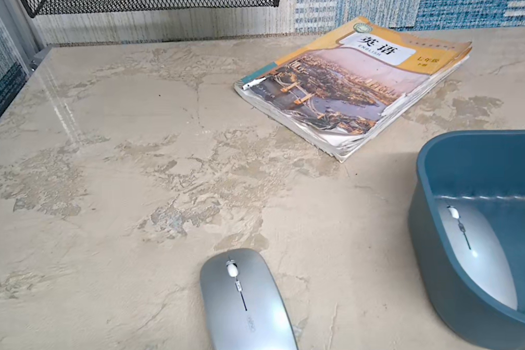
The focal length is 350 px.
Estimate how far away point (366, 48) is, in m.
0.473
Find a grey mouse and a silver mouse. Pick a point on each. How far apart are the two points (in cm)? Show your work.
Grey mouse: at (255, 346), depth ≈ 23.1 cm
Silver mouse: at (477, 248), depth ≈ 25.9 cm
Offset in the image plane ≈ 17.5 cm
Depth offset = 25.9 - 23.1 = 2.8 cm
Total distance = √(offset in the image plane² + depth offset²) = √(17.5² + 2.8²) = 17.7 cm
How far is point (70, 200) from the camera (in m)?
0.350
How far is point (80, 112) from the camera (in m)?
0.441
